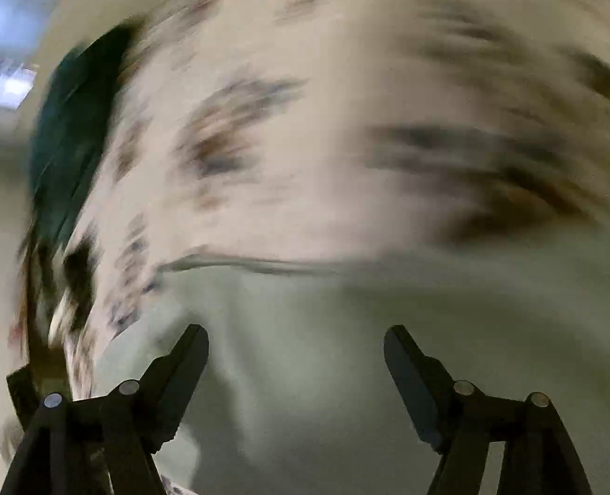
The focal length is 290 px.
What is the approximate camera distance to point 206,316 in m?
0.170

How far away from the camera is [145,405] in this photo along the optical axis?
0.200 feet

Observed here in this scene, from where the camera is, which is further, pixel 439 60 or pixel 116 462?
pixel 439 60

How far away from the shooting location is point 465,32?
4.22 inches

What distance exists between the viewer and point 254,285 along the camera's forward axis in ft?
0.511

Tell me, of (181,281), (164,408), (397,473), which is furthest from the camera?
(181,281)

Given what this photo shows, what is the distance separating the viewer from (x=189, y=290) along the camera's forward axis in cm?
18.1

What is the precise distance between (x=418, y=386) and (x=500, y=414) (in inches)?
1.09

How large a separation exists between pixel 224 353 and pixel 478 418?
0.142 m

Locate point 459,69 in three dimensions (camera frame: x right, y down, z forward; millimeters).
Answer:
(79, -90, 110)

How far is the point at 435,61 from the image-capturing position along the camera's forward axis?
0.117 m

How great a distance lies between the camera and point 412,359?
0.273 ft

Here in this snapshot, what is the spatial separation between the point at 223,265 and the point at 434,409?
140mm

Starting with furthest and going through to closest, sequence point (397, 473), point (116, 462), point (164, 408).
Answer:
1. point (397, 473)
2. point (164, 408)
3. point (116, 462)

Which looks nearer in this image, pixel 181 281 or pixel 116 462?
pixel 116 462

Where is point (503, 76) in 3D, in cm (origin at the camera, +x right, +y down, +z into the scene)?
(9.9, -8.4, 9.8)

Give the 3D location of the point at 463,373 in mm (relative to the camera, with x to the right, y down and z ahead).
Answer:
(67, 53, 100)

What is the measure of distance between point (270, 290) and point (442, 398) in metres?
0.104

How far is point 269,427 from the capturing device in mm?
139

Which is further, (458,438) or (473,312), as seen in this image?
(473,312)

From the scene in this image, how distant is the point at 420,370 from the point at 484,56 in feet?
0.492

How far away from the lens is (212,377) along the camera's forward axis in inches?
6.43

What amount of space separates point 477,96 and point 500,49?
0.128 feet
